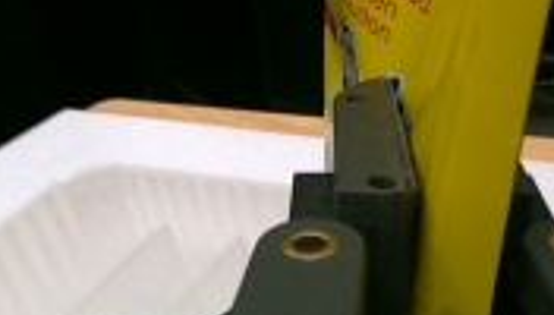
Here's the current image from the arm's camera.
How far off is the point at [382, 143] from whoever took this picture (inches)? Answer in a sentence.
Answer: The point at [382, 143] sits about 3.5 inches away.
closer to camera: the point at [514, 310] or the point at [114, 114]? Tell me briefly.
Answer: The point at [514, 310], it seems.
From where the camera is, is the point at [127, 127] the more distant one compared to the point at [155, 74]? Write 1 for yes and 0 for no.
Answer: 0
How far is the point at [221, 77] from where the picture was taken (inches)? Tell me briefly.
Answer: Somewhere near 68.2 inches.
Let me check the distance from the point at [114, 114] to the point at [275, 108]. (in inches) Answer in a sentence.
Answer: That's roughly 40.6 inches.
